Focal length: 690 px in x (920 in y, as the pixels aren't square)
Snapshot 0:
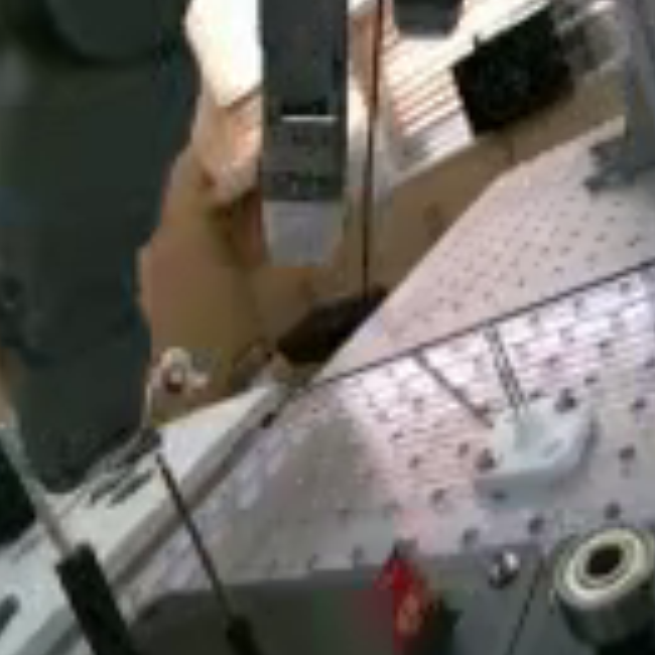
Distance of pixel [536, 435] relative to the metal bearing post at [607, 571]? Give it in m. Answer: The metal bearing post at [607, 571] and pixel [536, 435] are 0.09 m apart.
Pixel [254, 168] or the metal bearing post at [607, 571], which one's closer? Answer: Looking at the metal bearing post at [607, 571] and pixel [254, 168], what sits nearer the lens is the metal bearing post at [607, 571].
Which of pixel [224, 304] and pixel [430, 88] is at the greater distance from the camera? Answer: Ranking pixel [224, 304] and pixel [430, 88] by depth, the farther comes out as pixel [224, 304].
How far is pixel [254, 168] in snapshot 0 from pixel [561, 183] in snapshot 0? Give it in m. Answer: The distance from pixel [254, 168] in snapshot 0 to pixel [561, 183] in snapshot 0 is 2.91 m.
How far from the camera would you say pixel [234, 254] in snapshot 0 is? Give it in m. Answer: Pixel [234, 254] in snapshot 0 has a depth from the camera of 3.63 m.
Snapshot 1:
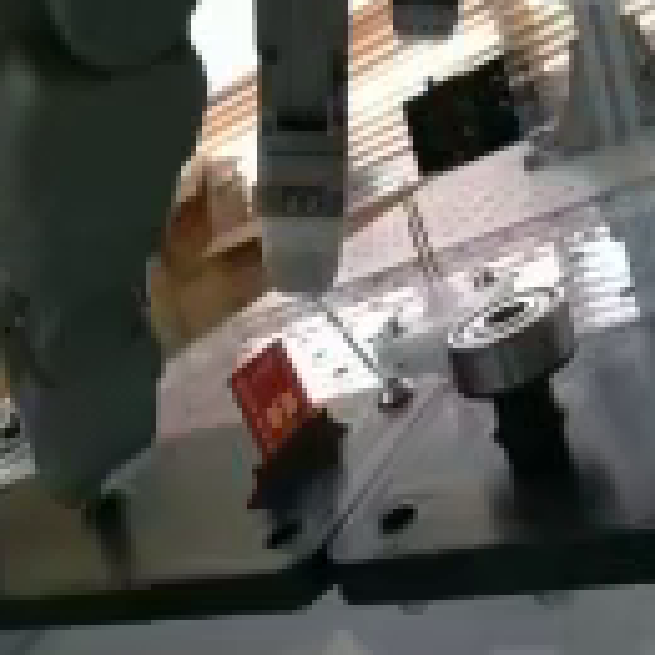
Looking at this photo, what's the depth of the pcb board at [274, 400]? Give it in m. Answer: The estimated depth of the pcb board at [274, 400] from the camera is 0.16 m.
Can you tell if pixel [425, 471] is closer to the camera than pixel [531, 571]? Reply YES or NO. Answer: NO
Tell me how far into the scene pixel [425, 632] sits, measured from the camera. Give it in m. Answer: Pixel [425, 632] appears at a camera distance of 0.10 m.
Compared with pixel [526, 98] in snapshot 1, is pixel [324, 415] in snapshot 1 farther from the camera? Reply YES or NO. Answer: NO
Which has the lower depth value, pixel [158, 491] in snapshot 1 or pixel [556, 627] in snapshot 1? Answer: Between pixel [556, 627] in snapshot 1 and pixel [158, 491] in snapshot 1, the nearer to the camera turns out to be pixel [556, 627] in snapshot 1.
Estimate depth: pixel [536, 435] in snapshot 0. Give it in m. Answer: Relative to the camera, pixel [536, 435] in snapshot 0 sits at a depth of 0.25 m.
